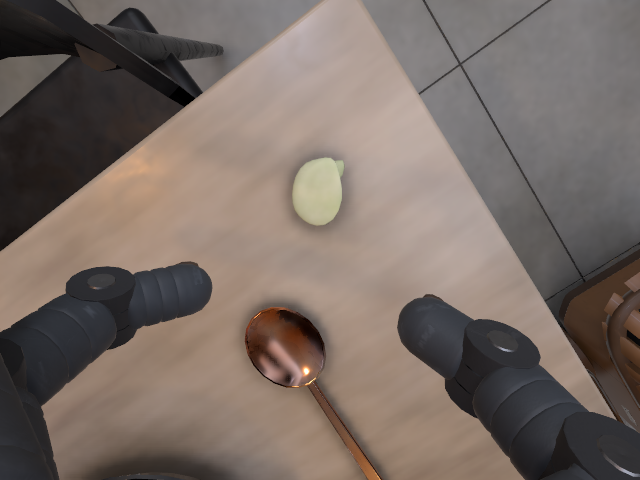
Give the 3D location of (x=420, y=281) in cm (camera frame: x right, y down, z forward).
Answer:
(5.5, 2.3, 22.4)

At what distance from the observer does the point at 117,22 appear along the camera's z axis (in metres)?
0.44

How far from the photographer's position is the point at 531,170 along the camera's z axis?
3.074ft

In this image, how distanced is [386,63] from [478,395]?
155 millimetres

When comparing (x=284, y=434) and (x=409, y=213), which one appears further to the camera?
(x=284, y=434)

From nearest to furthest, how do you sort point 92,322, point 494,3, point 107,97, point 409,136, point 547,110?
point 92,322, point 409,136, point 107,97, point 494,3, point 547,110

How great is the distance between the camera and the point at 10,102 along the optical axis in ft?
2.90

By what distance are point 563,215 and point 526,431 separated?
3.378ft

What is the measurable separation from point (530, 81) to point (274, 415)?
36.45 inches

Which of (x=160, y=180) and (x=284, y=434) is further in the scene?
(x=284, y=434)

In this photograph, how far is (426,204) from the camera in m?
0.21

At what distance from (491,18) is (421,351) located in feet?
3.12

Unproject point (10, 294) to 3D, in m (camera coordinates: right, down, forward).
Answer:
(-0.169, 0.030, 0.222)

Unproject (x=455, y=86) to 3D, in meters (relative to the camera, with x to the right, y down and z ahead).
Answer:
(0.296, -0.335, 0.889)

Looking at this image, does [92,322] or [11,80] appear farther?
[11,80]

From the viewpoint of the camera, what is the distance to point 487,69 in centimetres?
88.1

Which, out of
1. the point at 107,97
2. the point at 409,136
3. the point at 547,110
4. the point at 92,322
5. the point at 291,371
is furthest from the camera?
the point at 547,110

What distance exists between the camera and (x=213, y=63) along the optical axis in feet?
2.85

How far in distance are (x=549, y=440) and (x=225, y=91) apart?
0.19m

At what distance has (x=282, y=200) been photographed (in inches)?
8.32

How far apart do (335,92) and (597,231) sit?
1.02m

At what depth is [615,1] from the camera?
85.1 centimetres

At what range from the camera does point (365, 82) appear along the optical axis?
197 millimetres
